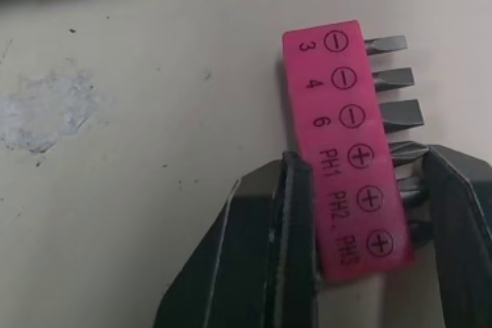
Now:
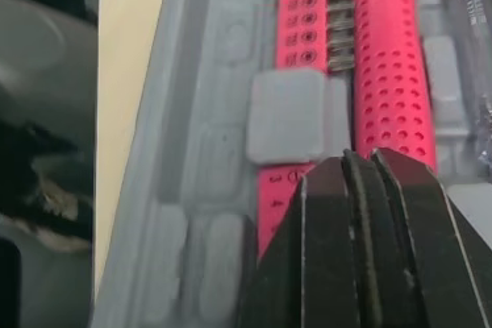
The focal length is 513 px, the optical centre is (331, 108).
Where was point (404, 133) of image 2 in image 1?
out of view
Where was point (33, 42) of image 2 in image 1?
out of view
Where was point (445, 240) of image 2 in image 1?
on the gripper
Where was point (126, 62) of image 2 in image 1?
out of view
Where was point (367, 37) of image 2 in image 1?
out of view
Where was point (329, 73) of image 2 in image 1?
out of view
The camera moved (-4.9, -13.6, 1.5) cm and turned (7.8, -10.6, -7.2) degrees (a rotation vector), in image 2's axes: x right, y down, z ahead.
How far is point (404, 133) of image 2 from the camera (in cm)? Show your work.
Match in image 1: out of view, so can't triangulate
Depth by eye ≈ 13.8 cm
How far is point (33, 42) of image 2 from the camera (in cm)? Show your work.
Match in image 1: out of view, so can't triangulate
Depth by eye ≈ 34.9 cm
